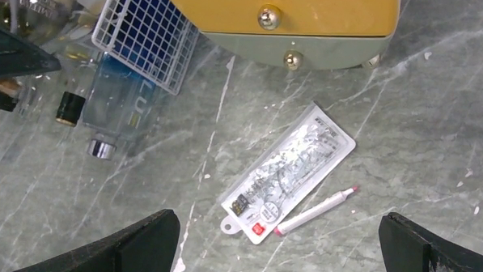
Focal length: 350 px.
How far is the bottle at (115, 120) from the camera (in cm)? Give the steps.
Physical size ≈ 12.5 cm
Edges: (103, 158), (133, 71)
Size in the image = √((133 - 103)² + (158 - 71)²) = 92 px
Depth = focal length × physical size / size in the image = 350 × 12.5 / 92 = 47.6 cm
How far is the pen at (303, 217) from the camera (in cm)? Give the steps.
Physical size ≈ 11.0 cm
Edges: (275, 233), (357, 188)
Size in the image = √((357 - 275)² + (233 - 188)²) = 94 px
Depth = focal length × physical size / size in the image = 350 × 11.0 / 94 = 41.0 cm
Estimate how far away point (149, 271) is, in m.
0.120
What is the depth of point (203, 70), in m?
0.513
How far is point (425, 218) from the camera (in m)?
0.380
